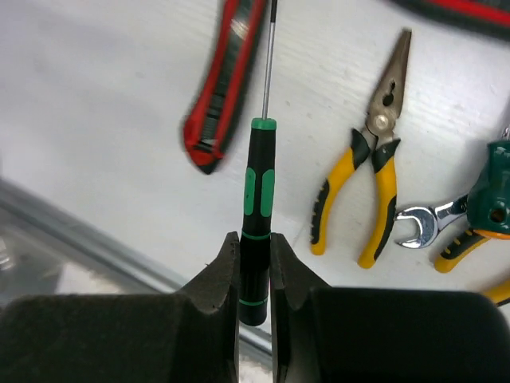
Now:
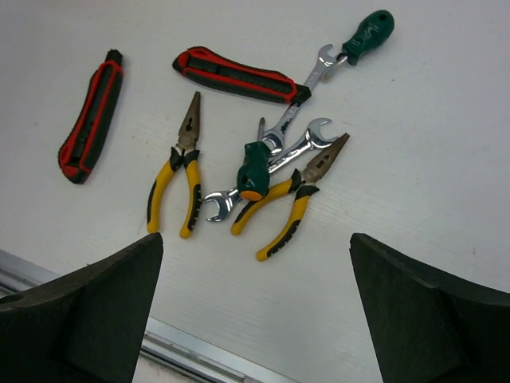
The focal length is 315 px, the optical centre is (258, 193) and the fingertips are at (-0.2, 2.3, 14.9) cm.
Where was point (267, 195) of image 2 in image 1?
out of view
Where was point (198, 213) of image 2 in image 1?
[389, 236]
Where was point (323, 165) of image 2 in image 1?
out of view
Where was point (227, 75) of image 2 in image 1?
out of view
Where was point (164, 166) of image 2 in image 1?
[341, 160]
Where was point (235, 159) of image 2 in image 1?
[456, 155]
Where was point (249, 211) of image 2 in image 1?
[472, 246]
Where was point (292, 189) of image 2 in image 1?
out of view
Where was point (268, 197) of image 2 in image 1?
out of view
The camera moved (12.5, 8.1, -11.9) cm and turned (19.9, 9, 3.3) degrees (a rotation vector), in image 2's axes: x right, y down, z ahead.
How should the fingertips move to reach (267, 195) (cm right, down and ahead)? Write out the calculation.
Same point in image 1: out of view, so can't triangulate
Depth by eye ≈ 32.4 cm
Right of the camera = (x − centre x) × depth / focal length = (267 − 258) × 32.4 / 315 = 0.9 cm
Down from the camera = (y − centre y) × depth / focal length = (195 − 193) × 32.4 / 315 = 0.2 cm
Offset = (right, down, depth) − fingertips = (0.9, 0.2, 32.4) − (-0.2, 2.3, 14.9) = (1.1, -2.1, 17.5) cm
Would the fingertips close on that exact spot? no
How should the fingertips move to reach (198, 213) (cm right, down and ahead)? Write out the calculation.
Same point in image 1: (389, 236)
Lens distortion: small
Corrected for the turn = (389, 236) rotated by (-19.9, -9, -3.3) degrees = (350, 345)
Disparity in x = 350 − 198 = 152 px
Pixels from centre = 350 − 258 = 92 px
Depth = (focal length × move right − pixels from centre × move ahead) / disparity = (315 × 12.5 − 92 × (-11.9)) / 152 = (3937.5 − (-1094.8)) / 152 = 5032.3 / 152 = 33.1 cm
Right of the camera = (x − centre x) × depth / focal length = (198 − 258) × 33.1 / 315 = -6.3 cm
Down from the camera = (y − centre y) × depth / focal length = (213 − 193) × 33.1 / 315 = 2.1 cm
Offset = (right, down, depth) − fingertips = (-6.3, 2.1, 33.1) − (-0.2, 2.3, 14.9) = (-6.1, -0.2, 18.2) cm
Would the fingertips close on that exact spot? no
